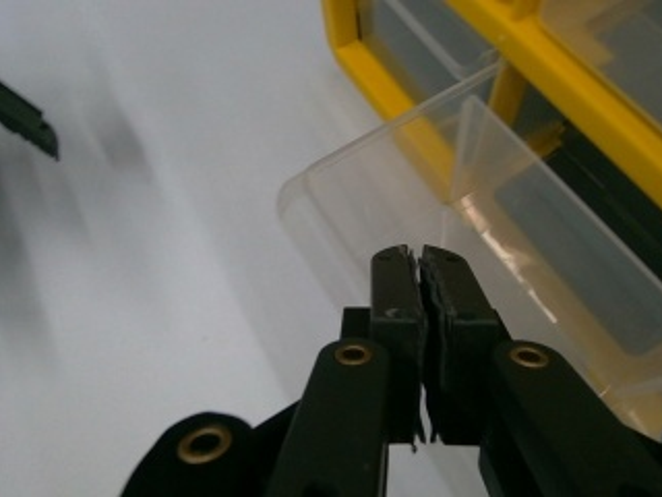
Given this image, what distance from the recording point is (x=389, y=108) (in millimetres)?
251

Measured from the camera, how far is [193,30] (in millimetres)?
332

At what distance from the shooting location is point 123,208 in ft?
0.908

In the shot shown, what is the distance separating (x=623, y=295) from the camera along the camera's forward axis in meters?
0.139

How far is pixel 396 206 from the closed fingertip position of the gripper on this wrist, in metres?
0.146

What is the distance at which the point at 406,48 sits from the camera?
230mm

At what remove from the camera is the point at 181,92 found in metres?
0.309

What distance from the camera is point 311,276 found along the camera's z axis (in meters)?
0.243

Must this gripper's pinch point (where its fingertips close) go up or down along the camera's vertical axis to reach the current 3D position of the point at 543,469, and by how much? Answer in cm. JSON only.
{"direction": "down", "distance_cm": 2.0}

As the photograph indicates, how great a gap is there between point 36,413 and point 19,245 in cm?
9.9

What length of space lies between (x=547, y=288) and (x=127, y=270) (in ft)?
0.724

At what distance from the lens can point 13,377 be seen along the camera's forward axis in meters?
0.243

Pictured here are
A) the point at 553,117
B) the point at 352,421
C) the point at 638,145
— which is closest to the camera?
the point at 352,421

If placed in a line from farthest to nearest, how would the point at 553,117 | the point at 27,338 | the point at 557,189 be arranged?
the point at 27,338, the point at 553,117, the point at 557,189

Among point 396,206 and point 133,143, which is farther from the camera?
point 133,143

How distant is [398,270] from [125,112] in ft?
0.913

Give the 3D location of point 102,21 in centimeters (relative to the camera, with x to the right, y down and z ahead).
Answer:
(-16.8, -16.8, 34.7)

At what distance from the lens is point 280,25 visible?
32.3 centimetres

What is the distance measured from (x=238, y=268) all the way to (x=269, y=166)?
6.6 cm

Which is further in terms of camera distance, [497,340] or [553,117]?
[553,117]

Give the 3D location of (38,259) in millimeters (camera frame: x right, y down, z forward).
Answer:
(-166, 7, 270)

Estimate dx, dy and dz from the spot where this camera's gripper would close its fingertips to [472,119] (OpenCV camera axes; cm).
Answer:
(3.3, -5.4, 4.9)

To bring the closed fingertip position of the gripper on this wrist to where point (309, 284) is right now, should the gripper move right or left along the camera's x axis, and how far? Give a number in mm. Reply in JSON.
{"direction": "left", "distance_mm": 30}

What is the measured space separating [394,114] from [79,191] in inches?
7.68

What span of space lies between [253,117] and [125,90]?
0.314ft

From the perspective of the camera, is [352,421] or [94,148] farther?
[94,148]

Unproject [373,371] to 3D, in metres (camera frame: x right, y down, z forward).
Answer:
(0.006, 0.018, 0.065)
